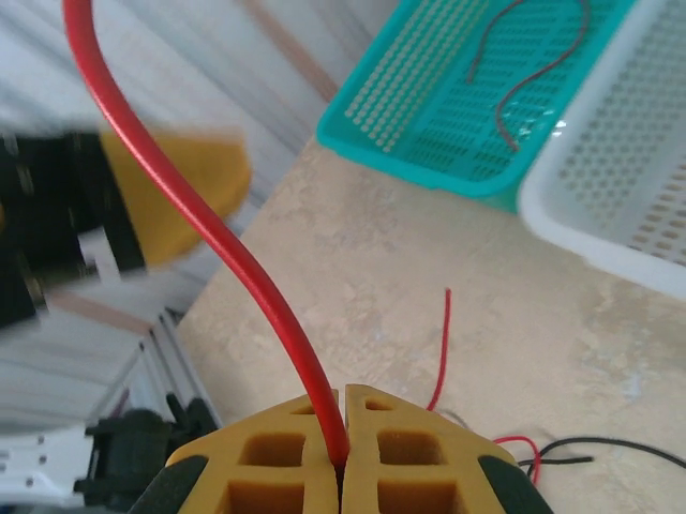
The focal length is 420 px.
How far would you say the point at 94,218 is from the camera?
0.171m

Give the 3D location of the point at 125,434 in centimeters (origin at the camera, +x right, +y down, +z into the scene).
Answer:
(-20.8, 17.5, 40.6)

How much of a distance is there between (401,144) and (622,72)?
26.2 centimetres

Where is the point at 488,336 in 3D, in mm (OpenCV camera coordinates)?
(130, 73, 371)

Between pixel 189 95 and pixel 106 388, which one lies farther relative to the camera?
pixel 106 388

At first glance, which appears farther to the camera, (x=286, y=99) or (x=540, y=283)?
(x=286, y=99)

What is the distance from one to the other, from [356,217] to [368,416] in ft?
1.533

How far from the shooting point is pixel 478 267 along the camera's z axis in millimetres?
405

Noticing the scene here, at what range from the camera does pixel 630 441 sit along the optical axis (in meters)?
0.282

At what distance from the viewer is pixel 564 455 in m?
0.301

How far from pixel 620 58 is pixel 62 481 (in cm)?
55.9

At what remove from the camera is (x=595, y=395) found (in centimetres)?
30.5

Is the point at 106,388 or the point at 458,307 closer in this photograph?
the point at 458,307

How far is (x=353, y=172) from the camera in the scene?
0.578 meters

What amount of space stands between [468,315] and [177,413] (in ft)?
1.277

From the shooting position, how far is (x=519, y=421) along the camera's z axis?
32.8 centimetres

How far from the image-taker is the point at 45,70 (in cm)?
51.4

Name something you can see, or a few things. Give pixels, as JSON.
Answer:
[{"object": "red cable", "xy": [214, 236]}, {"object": "dark brown cable", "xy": [538, 73]}]
